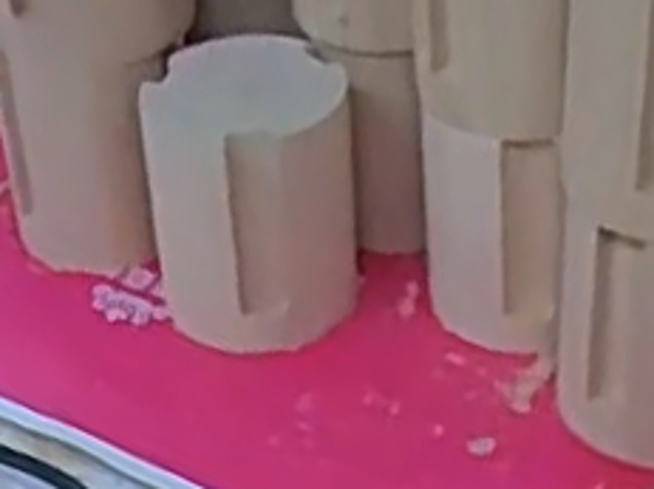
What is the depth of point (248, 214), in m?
0.614
